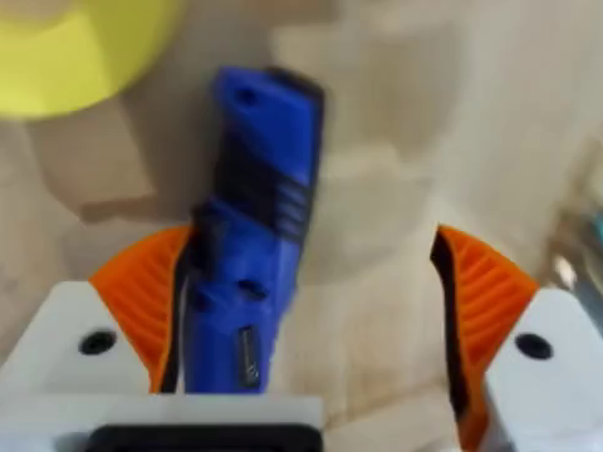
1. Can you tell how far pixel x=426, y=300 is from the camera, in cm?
33.3cm
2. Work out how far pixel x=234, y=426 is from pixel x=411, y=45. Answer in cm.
17.0cm
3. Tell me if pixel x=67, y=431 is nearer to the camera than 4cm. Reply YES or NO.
NO
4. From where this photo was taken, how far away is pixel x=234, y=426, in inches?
4.0in
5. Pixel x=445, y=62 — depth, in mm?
211mm
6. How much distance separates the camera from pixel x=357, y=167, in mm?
235mm
